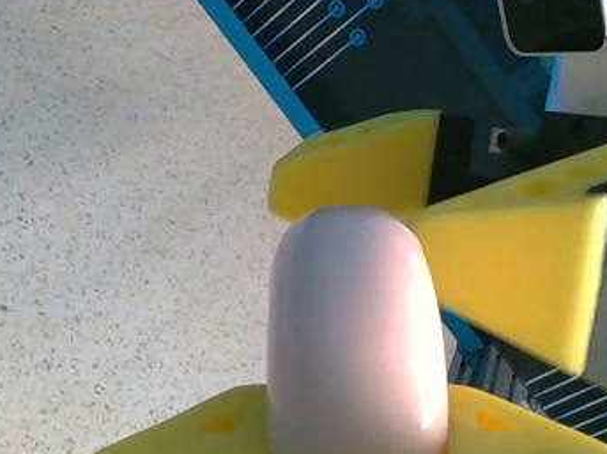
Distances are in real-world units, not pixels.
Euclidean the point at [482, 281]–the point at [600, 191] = 1.1 inches.
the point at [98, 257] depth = 17.2 inches.
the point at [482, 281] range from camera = 5.1 inches.
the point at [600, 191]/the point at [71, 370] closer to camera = The point at [600, 191].
